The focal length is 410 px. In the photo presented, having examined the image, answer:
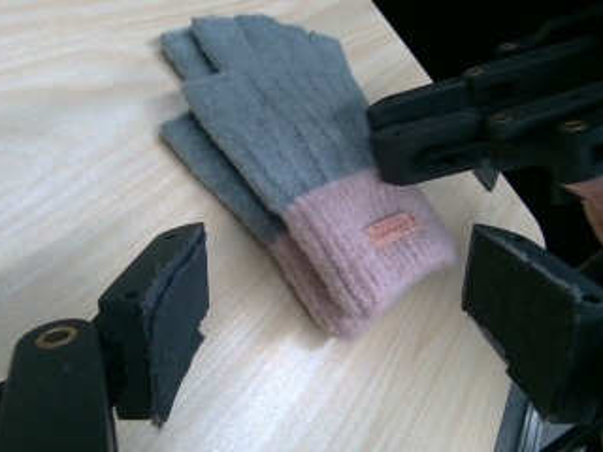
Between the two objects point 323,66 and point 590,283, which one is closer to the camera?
point 590,283

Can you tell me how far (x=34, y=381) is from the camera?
0.056 metres

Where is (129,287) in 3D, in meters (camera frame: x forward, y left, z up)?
(0.072, 0.030, -0.011)

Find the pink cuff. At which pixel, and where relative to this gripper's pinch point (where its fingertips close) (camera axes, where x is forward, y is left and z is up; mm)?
[374,234], offset (61, -21, 4)

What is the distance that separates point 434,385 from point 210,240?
5.15 inches

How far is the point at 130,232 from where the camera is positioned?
0.147 m

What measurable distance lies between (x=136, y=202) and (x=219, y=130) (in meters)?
0.044

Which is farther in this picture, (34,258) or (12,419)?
(34,258)

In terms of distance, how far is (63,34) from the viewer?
16.1cm

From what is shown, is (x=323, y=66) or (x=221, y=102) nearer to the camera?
(x=221, y=102)

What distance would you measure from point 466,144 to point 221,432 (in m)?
0.133

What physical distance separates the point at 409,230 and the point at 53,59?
0.161 m

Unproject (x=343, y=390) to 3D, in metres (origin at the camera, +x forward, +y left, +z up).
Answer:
(0.171, -0.018, -0.069)

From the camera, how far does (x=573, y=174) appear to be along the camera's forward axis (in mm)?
129

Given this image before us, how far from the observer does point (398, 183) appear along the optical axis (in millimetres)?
163

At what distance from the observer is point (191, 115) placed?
173mm

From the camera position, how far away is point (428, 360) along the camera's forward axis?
20.5 centimetres

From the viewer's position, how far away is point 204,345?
14.6 cm
